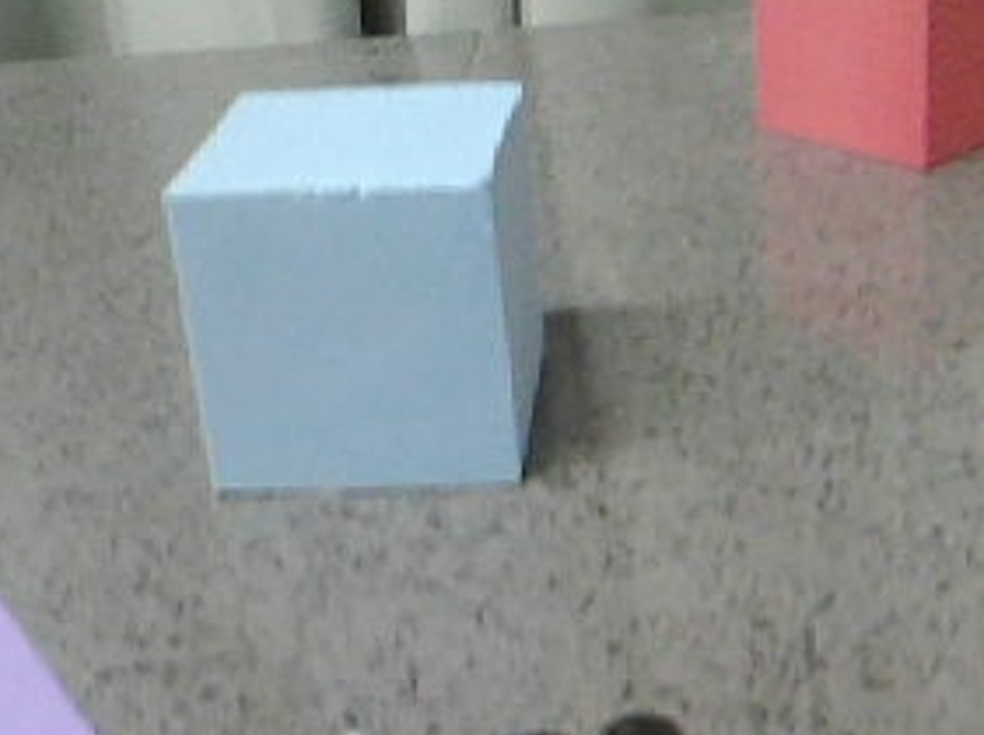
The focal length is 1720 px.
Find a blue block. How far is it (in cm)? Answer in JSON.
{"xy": [355, 225], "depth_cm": 30.6}
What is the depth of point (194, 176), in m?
0.31
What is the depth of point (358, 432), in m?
0.33
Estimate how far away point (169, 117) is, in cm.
55.3
